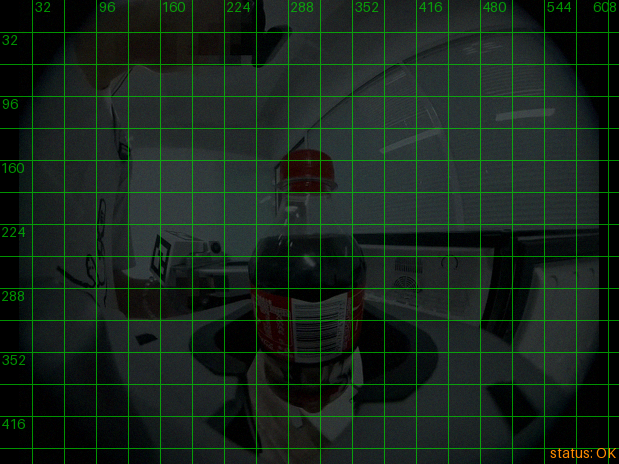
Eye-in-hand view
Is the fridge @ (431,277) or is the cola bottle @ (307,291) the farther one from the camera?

The fridge.

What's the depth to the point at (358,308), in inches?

2.9 inches.

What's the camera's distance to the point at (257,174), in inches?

77.9 inches.

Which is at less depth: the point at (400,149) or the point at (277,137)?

The point at (400,149).

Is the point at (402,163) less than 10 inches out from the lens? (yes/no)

No.

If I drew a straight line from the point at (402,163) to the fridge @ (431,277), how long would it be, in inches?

24.0 inches.

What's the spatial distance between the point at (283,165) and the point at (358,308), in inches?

3.9 inches.

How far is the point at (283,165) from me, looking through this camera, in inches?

3.1 inches.

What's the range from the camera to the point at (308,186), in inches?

3.0 inches.

